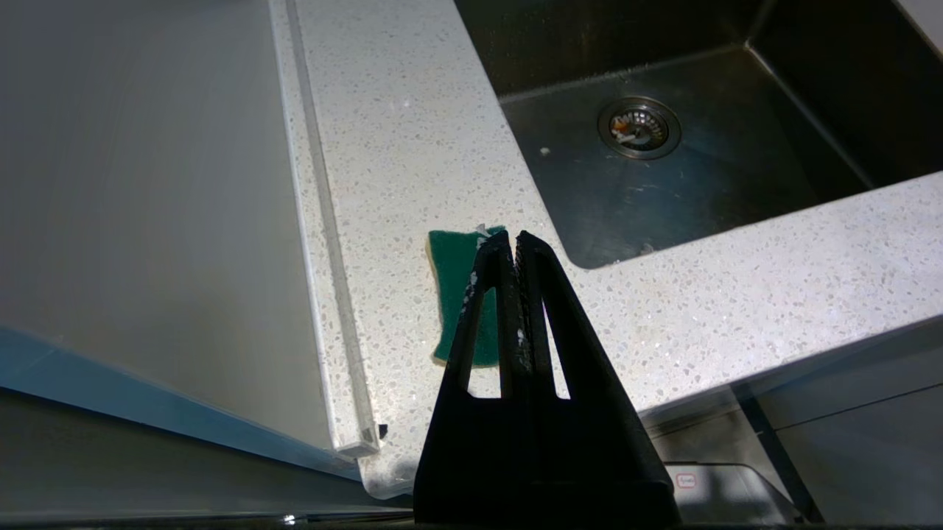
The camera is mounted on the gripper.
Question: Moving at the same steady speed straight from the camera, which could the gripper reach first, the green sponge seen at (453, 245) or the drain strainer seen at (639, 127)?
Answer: the green sponge

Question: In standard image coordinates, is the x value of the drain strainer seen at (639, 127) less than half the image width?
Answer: no

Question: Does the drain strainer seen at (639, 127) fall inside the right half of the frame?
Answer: yes

